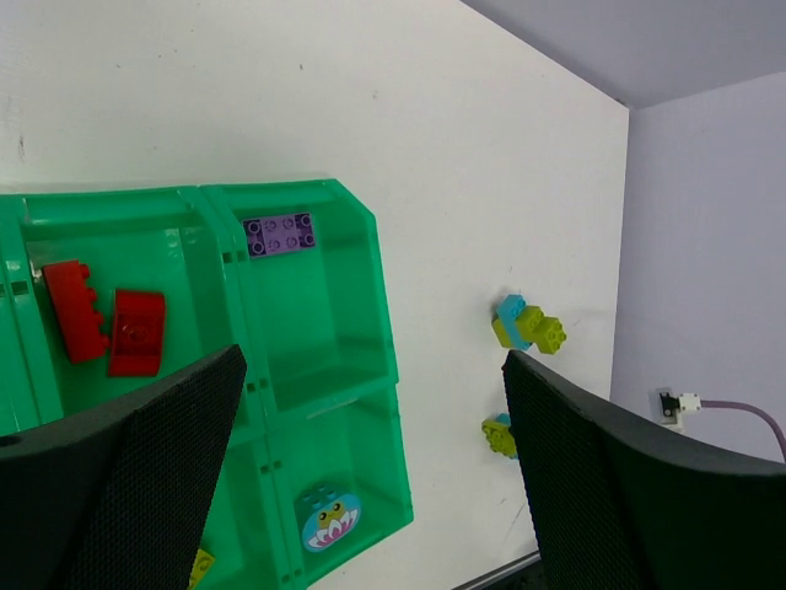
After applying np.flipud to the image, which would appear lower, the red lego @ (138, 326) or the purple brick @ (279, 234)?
The purple brick.
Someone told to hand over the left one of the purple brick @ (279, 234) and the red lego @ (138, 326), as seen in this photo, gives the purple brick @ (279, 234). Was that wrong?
Yes.
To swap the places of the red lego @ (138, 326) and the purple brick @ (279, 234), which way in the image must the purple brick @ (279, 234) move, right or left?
Left.
